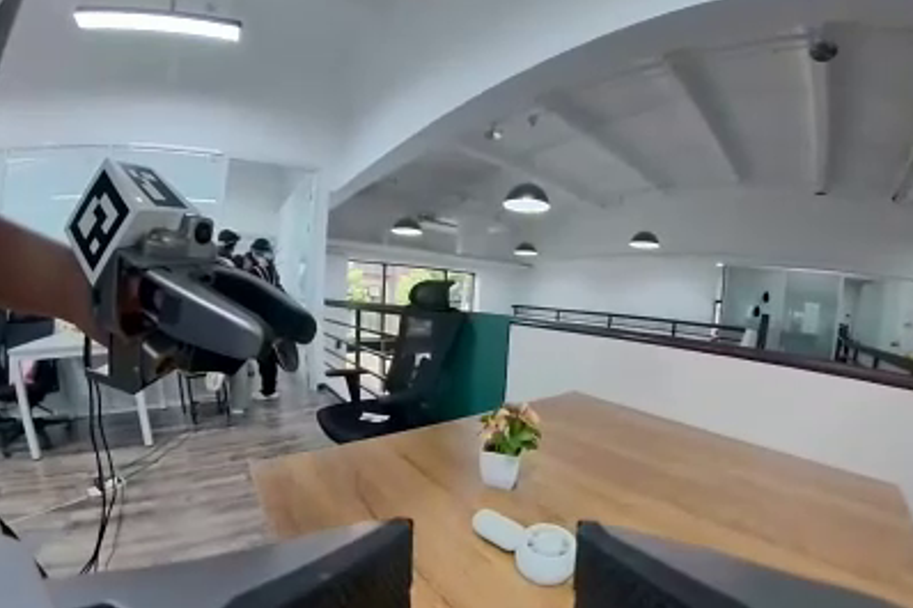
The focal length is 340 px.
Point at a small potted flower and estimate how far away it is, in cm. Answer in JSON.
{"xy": [512, 427], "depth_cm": 54.8}
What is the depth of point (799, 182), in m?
4.21
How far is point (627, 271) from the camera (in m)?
6.14
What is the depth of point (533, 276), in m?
6.76
